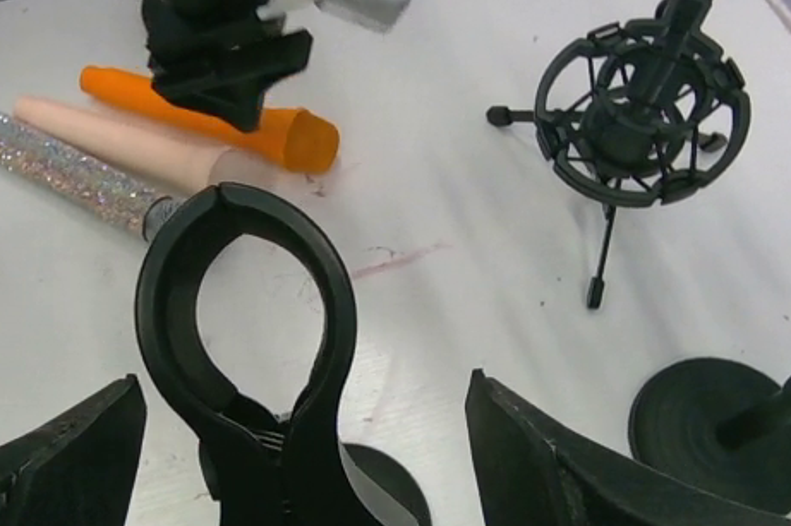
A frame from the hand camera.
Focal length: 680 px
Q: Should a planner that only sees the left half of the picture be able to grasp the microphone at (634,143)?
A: No
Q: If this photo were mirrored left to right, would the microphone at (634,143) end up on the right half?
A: No
